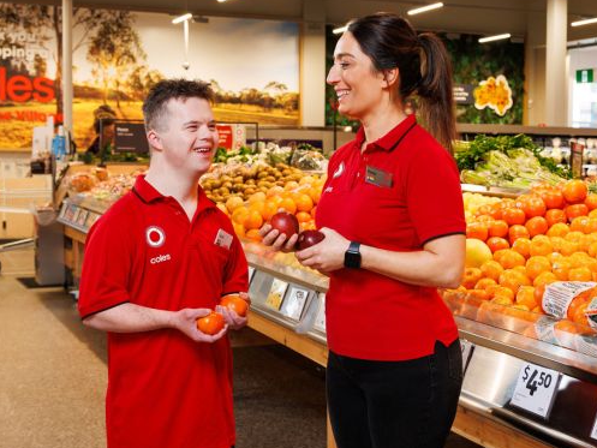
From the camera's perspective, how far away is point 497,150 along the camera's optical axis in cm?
519

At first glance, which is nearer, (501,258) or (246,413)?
(501,258)

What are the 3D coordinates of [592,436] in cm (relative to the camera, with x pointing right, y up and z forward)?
(62, -45, 187)

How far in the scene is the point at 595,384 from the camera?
6.28 feet

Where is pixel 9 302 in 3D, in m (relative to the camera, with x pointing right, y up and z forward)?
(-2.41, -0.65, 7.42)

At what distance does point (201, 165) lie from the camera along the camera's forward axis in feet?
6.65

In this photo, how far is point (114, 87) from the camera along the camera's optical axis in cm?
1674

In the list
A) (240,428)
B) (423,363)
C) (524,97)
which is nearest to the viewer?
(423,363)

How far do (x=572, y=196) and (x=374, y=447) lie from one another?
1.89 meters

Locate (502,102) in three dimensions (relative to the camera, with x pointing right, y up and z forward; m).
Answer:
(4.76, 2.83, 20.69)

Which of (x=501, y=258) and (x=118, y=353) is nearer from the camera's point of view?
(x=118, y=353)

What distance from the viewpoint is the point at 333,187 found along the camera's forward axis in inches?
79.0

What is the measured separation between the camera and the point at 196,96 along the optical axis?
80.3 inches

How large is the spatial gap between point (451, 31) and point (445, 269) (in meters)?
19.0

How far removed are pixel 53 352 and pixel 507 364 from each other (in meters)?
4.01

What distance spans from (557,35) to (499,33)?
19.0 ft

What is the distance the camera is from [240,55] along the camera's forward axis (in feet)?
58.6

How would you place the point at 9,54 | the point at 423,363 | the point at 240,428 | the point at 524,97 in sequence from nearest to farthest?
the point at 423,363, the point at 240,428, the point at 9,54, the point at 524,97

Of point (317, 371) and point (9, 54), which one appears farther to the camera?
point (9, 54)

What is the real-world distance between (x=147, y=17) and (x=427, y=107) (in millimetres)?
15858

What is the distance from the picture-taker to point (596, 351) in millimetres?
2034

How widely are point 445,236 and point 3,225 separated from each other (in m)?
10.7

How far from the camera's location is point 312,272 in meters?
3.37
